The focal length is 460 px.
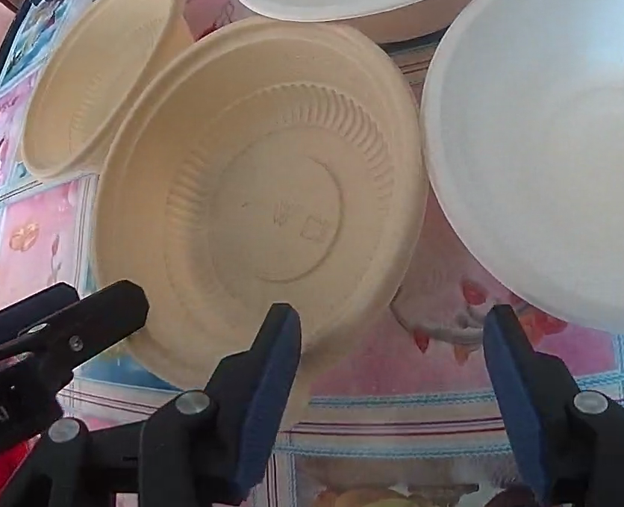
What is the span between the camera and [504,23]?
0.128m

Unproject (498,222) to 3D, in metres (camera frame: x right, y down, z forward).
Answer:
(0.050, -0.008, 0.116)

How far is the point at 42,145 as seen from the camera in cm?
25.0

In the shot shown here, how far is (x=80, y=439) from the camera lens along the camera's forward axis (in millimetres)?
73

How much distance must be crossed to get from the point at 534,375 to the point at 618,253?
0.276ft

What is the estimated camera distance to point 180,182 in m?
0.206

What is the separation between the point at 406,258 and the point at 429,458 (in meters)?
0.077

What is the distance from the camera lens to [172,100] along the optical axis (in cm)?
18.8

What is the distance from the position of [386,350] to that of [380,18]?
0.389 feet

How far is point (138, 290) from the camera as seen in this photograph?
0.526ft

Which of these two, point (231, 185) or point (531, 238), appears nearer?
point (531, 238)

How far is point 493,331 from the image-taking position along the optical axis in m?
0.100

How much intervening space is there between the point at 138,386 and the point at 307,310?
0.104 m

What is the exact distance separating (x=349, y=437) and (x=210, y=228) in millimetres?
112

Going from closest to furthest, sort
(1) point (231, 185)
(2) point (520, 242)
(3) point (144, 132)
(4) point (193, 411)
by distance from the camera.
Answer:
(4) point (193, 411) < (2) point (520, 242) < (3) point (144, 132) < (1) point (231, 185)

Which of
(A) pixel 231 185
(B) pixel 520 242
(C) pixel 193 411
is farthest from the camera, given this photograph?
(A) pixel 231 185

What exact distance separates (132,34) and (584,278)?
30.0cm

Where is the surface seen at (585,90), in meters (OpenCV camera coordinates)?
(0.105, -0.062, 0.147)

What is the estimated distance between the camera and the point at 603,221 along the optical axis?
0.446ft

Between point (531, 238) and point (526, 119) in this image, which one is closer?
point (531, 238)

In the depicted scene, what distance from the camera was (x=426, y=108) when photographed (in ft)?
0.419

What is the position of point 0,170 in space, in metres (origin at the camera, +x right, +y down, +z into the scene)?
(-0.303, -0.065, 0.362)
